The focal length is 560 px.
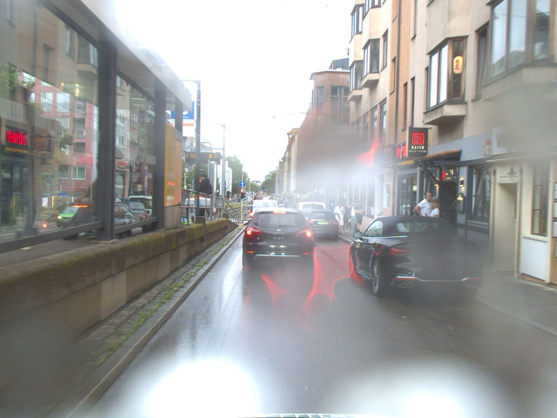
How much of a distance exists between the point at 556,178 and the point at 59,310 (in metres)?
9.64

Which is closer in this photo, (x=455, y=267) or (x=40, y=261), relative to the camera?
(x=40, y=261)

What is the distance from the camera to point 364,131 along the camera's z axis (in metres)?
34.2

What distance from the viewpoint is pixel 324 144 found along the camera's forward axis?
70.9m

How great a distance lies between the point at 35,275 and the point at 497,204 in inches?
467

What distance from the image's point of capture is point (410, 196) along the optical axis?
77.9 feet

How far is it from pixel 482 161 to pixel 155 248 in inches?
378

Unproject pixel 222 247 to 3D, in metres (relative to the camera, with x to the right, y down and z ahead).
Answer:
(-1.87, 1.24, 19.01)

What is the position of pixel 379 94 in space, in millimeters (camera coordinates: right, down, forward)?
(5221, -5639, 28960)

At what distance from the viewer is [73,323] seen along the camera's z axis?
5566mm

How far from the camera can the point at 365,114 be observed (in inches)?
1318

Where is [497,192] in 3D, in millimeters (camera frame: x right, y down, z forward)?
(5412, -400, 13841)

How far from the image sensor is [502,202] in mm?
13760

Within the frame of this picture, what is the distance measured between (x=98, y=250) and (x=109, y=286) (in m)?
0.77

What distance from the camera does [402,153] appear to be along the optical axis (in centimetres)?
2315

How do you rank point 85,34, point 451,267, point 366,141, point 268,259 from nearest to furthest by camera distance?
1. point 85,34
2. point 451,267
3. point 268,259
4. point 366,141

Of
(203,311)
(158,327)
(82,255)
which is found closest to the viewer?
(82,255)

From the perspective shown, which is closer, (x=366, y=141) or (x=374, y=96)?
(x=374, y=96)

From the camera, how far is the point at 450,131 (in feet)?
57.5

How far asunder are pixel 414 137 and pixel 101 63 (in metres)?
14.3

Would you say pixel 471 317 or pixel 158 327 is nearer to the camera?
pixel 158 327

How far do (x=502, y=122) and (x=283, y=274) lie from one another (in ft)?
20.9

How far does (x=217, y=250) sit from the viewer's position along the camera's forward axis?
1717 cm
